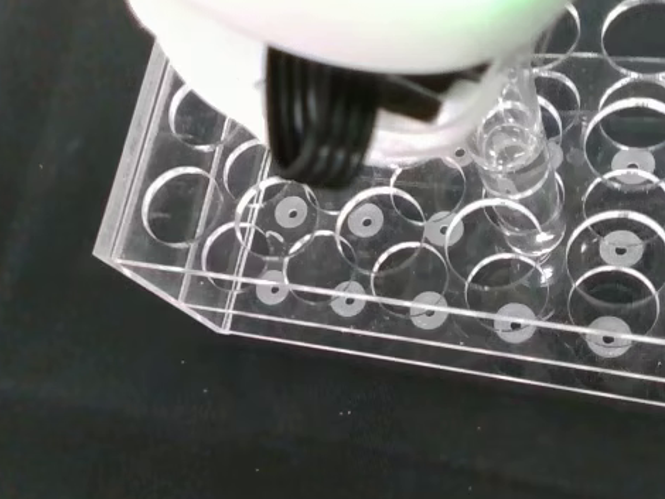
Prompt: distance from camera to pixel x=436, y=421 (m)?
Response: ~0.237 m.

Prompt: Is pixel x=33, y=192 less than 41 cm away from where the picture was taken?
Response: Yes.

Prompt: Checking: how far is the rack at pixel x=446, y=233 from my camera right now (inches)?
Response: ~9.9 in.

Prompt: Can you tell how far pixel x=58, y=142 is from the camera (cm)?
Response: ~30.2 cm.

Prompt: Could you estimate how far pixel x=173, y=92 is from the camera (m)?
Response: ~0.210 m.

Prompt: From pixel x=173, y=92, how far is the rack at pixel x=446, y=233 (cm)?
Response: ~8.9 cm.

